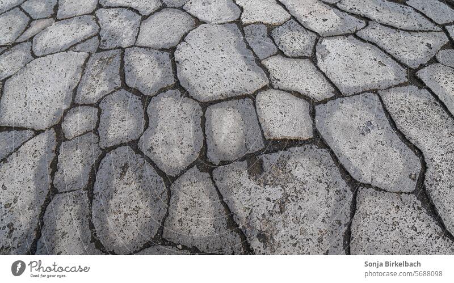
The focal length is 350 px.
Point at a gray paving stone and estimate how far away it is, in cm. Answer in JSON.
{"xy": [289, 202], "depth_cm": 155.1}
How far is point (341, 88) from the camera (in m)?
1.879
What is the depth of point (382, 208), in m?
1.520
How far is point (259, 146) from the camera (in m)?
1.698
